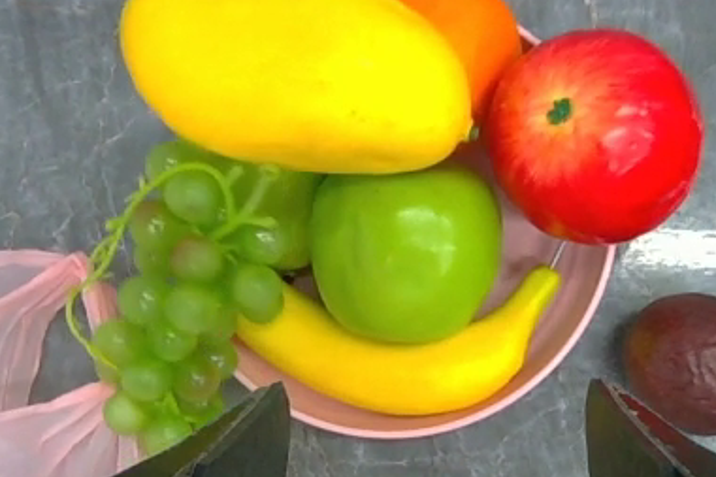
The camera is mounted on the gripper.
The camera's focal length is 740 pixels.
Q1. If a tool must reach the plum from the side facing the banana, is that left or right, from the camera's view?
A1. left

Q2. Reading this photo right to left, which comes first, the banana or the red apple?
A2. the red apple

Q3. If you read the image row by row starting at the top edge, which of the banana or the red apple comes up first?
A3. the red apple

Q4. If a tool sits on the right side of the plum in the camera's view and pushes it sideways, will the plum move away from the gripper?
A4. no

